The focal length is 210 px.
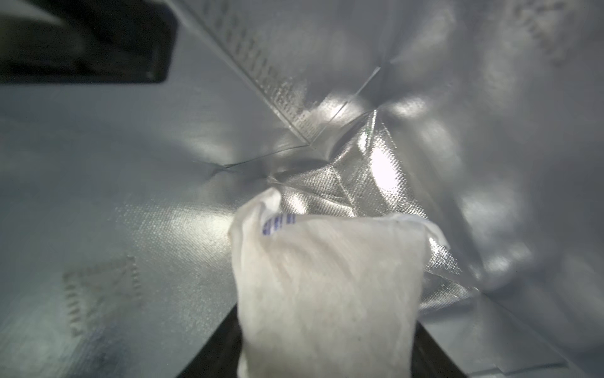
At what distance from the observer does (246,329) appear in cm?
6.2

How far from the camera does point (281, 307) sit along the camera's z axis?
62mm

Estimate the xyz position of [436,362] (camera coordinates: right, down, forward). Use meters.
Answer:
(0.032, 0.041, 0.054)

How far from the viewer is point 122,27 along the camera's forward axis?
0.04m

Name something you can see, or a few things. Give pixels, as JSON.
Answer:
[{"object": "ice pack", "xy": [327, 287]}]

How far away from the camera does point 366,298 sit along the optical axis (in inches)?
2.45

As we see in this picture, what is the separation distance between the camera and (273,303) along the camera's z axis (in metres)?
0.06

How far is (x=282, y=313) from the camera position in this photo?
0.06 meters

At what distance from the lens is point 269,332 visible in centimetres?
6.0

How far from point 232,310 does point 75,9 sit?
74mm

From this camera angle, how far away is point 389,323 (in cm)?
6.0

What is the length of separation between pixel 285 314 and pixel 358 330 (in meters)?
0.02

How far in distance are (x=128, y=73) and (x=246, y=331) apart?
69mm

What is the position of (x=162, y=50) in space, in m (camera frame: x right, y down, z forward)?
(-0.034, -0.029, 0.047)
